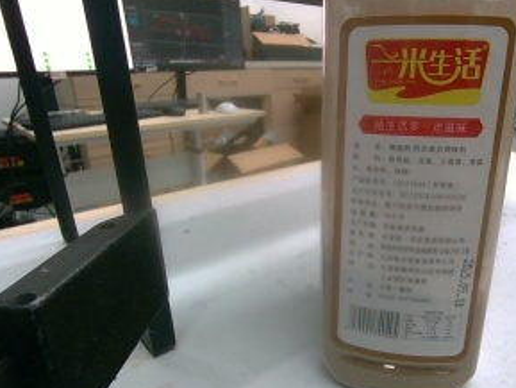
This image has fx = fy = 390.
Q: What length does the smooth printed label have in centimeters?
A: Estimated 12.4 cm.
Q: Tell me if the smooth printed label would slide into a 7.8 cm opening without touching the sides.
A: Yes
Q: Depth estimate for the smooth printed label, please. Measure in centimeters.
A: I'd say 13.9 cm.
